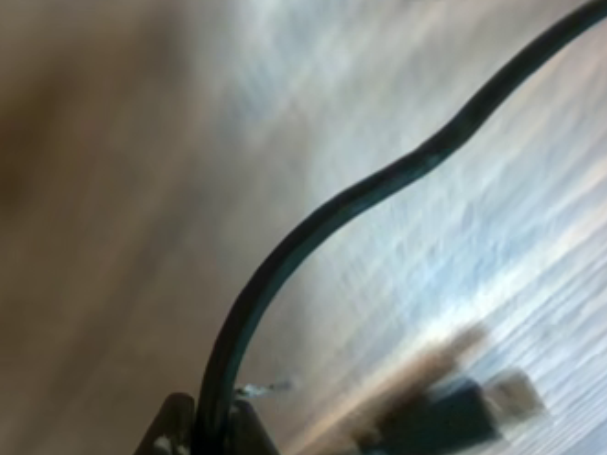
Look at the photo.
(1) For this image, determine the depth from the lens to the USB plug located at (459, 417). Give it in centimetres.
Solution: It's 17.5 centimetres away.
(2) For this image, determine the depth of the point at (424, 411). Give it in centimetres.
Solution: It's 17.1 centimetres away.
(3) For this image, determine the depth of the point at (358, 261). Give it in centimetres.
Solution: It's 14.6 centimetres away.
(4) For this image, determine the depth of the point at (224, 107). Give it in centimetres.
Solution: It's 12.2 centimetres away.
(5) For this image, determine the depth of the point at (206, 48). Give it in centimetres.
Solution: It's 11.7 centimetres away.
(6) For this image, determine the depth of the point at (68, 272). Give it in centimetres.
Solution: It's 12.8 centimetres away.
